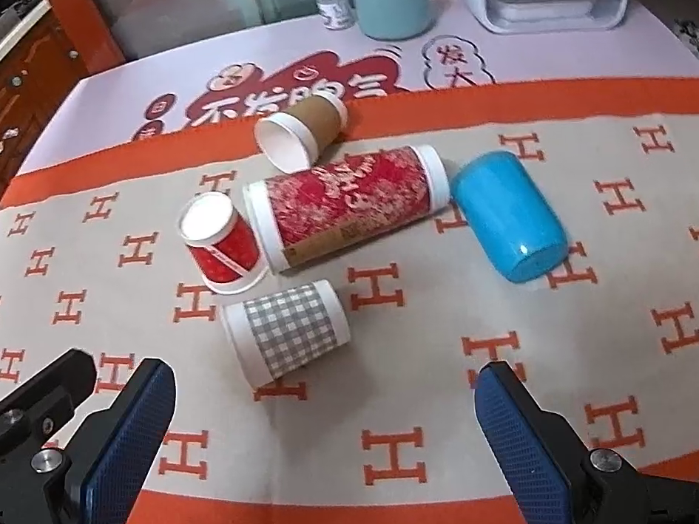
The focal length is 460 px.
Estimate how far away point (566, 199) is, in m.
0.394
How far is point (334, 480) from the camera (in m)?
0.304
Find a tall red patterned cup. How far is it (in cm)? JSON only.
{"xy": [314, 213], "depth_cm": 36.4}
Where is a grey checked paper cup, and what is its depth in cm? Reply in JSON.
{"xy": [277, 332], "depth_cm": 31.9}
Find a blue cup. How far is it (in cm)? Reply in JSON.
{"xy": [508, 213], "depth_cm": 33.9}
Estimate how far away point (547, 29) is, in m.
0.558
